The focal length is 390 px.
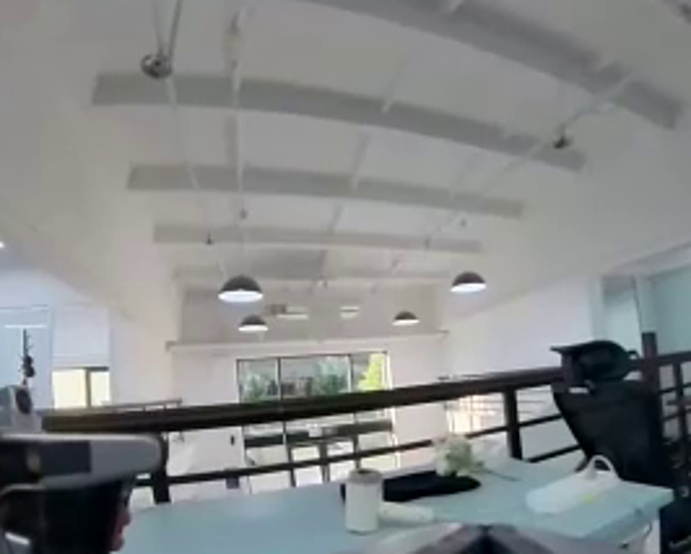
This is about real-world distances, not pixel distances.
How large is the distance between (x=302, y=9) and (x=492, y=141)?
2549mm

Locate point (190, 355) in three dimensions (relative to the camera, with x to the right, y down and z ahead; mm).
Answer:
(-2585, 1215, 6659)

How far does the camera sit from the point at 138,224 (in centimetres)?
562.8

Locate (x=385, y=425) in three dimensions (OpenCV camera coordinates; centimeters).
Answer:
(59.9, 255.6, 656.4)

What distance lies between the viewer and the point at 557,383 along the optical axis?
4.346ft

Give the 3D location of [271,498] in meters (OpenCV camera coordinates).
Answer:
(-0.243, 0.609, 1.057)

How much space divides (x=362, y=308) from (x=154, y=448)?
22.215 feet

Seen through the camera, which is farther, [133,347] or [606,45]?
[133,347]

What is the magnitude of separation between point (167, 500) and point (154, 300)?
19.304ft

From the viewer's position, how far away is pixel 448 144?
454.1 centimetres

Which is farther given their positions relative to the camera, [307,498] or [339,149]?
[339,149]

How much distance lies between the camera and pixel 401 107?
410.2 centimetres

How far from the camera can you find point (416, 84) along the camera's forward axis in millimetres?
3708

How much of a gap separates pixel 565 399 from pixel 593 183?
444.7 cm

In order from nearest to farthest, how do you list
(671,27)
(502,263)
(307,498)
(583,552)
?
1. (583,552)
2. (307,498)
3. (671,27)
4. (502,263)

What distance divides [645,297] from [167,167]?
6.920 m

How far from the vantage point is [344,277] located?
22.453 ft

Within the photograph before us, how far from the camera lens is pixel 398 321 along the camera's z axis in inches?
264.57

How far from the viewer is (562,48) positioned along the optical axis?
285.1cm

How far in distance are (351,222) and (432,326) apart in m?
2.425

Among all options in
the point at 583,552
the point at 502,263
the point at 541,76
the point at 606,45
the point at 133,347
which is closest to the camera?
the point at 583,552

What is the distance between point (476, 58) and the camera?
324.5 centimetres

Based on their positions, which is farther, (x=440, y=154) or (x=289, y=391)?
(x=289, y=391)
